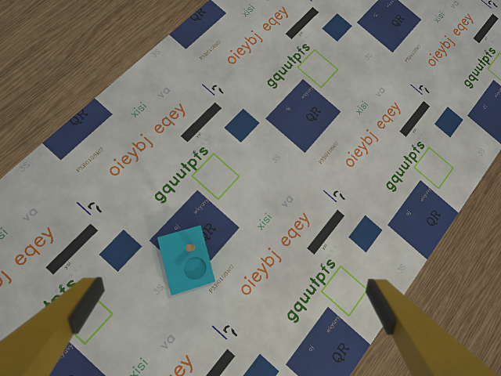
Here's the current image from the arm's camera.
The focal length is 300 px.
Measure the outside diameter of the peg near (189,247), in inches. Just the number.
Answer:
0.3
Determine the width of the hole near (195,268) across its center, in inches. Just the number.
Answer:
1.1
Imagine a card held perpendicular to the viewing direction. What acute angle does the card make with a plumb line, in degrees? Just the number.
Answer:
77
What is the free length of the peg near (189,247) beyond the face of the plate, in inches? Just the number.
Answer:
1.7
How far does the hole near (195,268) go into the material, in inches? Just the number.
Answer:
0.2
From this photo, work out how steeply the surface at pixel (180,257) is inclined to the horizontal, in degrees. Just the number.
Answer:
0
